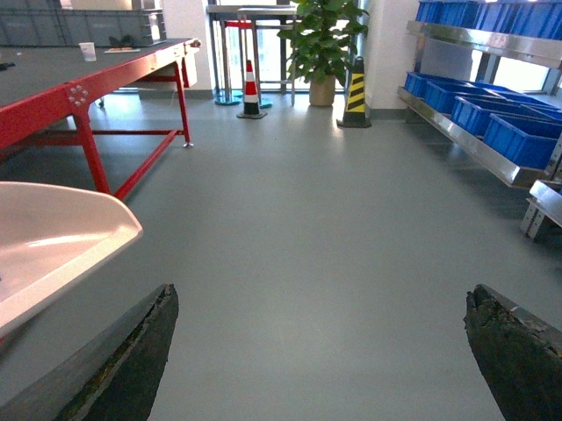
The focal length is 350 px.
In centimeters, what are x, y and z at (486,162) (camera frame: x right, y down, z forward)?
(114.7, -31.6, 202.4)

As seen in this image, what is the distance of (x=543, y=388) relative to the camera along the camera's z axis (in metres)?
0.071

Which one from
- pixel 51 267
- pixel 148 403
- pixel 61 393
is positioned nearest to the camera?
pixel 61 393

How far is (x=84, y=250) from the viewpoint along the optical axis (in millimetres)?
262

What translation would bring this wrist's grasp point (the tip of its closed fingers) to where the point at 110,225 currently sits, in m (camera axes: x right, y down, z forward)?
(-0.148, -0.016, 0.174)

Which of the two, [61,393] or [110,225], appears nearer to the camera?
[61,393]

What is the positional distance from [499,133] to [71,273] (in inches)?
88.50

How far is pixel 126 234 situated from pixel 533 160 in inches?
82.55

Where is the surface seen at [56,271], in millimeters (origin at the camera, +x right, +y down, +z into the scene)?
(-148, 35, 224)

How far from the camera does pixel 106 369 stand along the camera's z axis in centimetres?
6.8

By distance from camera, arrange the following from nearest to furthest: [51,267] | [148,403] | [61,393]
1. [61,393]
2. [148,403]
3. [51,267]

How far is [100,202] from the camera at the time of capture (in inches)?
10.89

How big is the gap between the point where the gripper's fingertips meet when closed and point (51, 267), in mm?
231

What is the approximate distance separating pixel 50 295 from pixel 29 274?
0.161 ft

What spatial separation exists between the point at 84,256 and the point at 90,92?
1.569 m

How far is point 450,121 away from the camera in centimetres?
246.8

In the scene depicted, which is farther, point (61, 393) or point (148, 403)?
point (148, 403)

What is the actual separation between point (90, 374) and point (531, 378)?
0.294 feet

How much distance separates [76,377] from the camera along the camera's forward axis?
0.066 meters

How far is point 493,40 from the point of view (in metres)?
1.957

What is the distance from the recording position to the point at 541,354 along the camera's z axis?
0.072 meters

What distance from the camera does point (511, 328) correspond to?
0.080m

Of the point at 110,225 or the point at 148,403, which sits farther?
the point at 110,225

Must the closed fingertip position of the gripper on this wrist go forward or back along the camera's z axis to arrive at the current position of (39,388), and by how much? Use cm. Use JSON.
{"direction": "back", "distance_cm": 3.7}

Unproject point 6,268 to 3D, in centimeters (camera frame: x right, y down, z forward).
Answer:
(-20.0, 3.7, 24.8)
